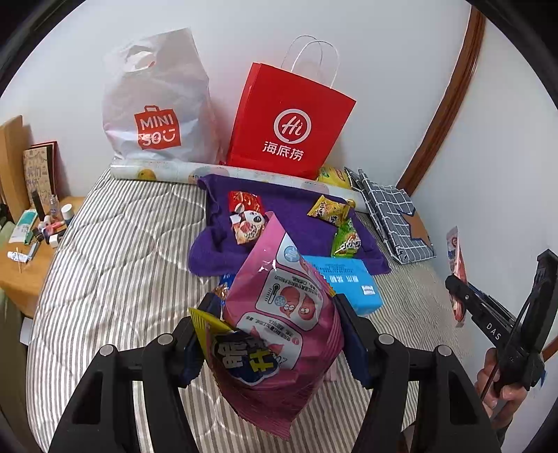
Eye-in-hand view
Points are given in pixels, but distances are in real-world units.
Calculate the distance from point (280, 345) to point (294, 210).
About 39.0 centimeters
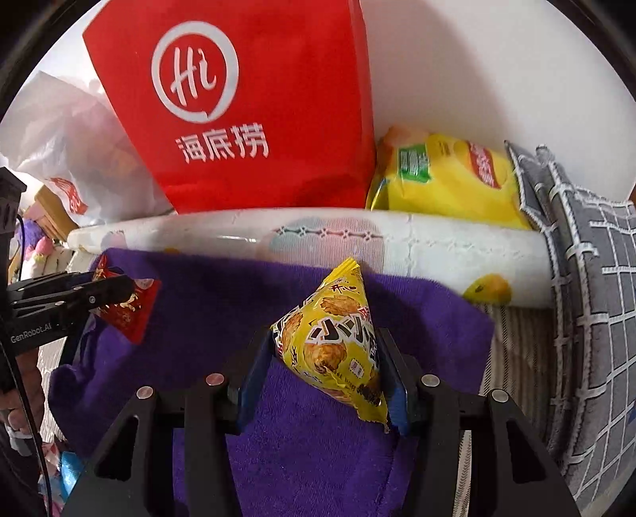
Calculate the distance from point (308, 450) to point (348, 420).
About 3.1 centimeters
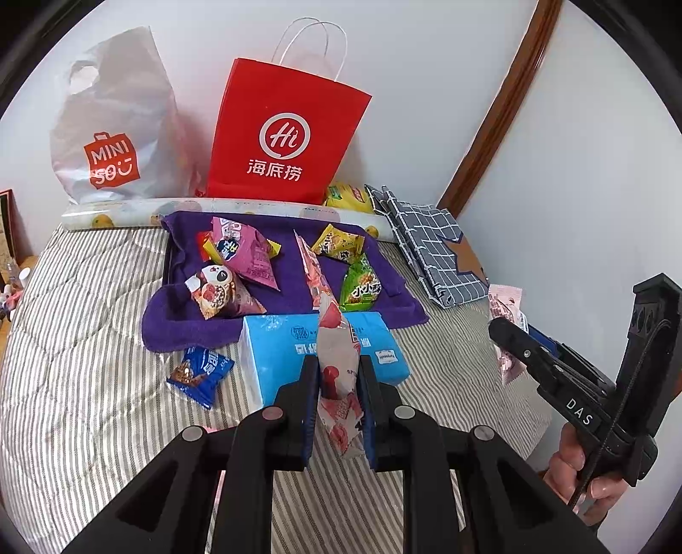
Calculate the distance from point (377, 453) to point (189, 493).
About 5.4 centimeters
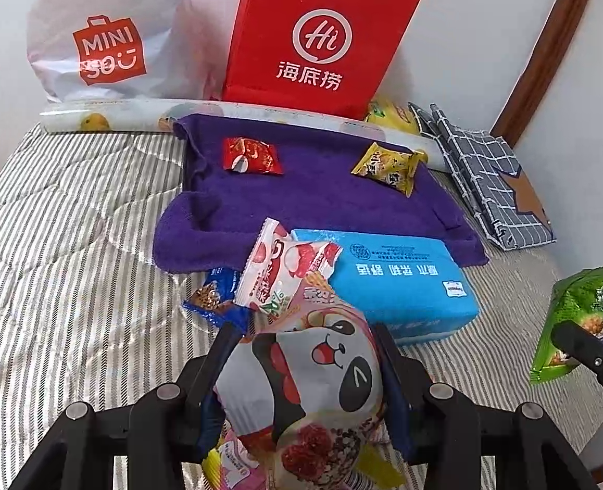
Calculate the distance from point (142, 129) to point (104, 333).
About 27.3 centimeters
